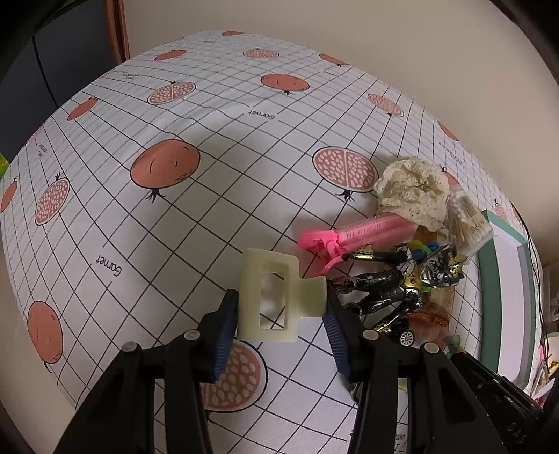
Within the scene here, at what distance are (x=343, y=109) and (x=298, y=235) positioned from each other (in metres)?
0.21

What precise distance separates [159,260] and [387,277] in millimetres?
154

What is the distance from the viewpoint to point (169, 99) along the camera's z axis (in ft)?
0.70

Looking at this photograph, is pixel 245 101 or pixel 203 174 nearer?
pixel 203 174

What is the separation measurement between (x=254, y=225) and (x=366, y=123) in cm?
21.6

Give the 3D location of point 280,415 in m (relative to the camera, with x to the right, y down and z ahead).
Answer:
(0.001, 0.120, 0.112)

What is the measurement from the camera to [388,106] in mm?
281

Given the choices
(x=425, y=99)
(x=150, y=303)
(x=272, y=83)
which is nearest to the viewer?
(x=150, y=303)

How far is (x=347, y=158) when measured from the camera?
0.676ft

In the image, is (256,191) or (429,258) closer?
(429,258)

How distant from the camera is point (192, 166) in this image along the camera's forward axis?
0.572ft

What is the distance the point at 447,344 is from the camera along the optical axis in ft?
0.47

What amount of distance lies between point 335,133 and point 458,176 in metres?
0.23

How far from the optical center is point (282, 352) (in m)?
0.13

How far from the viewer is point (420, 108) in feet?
1.04

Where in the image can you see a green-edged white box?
(489, 279)

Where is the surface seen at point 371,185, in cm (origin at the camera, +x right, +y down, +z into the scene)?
(9.3, -5.4, 19.6)

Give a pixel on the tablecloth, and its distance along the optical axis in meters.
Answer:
[210, 147], 0.185 meters

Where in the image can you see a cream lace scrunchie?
[412, 192]

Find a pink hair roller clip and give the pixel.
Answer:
(353, 238)

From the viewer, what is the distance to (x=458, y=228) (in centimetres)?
17.1
